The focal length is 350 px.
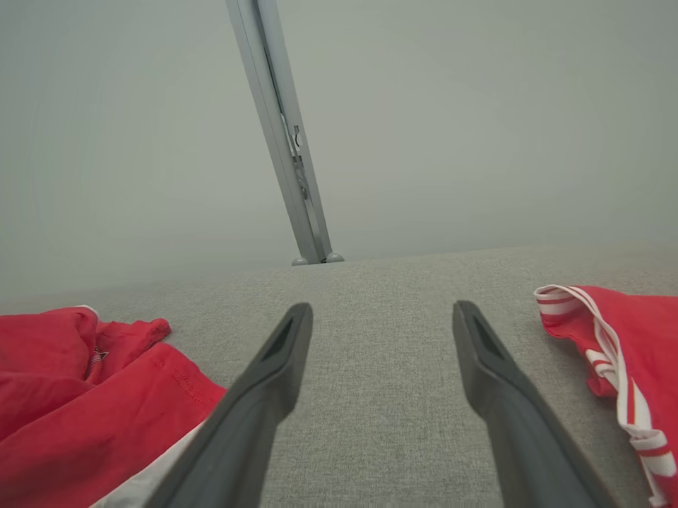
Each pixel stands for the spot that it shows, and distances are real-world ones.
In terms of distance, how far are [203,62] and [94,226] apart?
464mm

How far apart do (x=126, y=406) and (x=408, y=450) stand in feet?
0.604

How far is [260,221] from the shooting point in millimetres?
757

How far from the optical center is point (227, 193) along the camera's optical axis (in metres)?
0.741

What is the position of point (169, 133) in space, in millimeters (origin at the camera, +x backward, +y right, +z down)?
(-708, -319, -226)

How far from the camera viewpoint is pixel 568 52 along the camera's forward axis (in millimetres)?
518

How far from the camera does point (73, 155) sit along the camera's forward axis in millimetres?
768

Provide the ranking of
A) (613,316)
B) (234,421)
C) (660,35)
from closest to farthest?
(234,421) < (613,316) < (660,35)

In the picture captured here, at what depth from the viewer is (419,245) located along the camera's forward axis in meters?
0.719

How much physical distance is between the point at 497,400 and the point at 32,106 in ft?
3.178

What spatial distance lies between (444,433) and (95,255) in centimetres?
94.5

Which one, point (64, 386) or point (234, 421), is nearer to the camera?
point (234, 421)

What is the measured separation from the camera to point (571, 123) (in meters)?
0.557

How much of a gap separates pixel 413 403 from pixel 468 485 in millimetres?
60

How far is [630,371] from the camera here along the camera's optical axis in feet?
0.543

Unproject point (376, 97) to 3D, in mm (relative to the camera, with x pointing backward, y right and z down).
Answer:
(-612, 65, -267)

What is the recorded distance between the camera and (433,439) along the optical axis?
7.60 inches

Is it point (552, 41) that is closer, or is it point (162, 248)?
point (552, 41)

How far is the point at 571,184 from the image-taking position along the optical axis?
23.53 inches

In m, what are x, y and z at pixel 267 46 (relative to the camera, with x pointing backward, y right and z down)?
(-0.617, -0.118, -0.345)

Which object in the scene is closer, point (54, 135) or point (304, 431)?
point (304, 431)

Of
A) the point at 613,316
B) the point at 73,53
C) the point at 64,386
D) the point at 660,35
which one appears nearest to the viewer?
the point at 613,316

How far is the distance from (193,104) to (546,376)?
0.702 meters
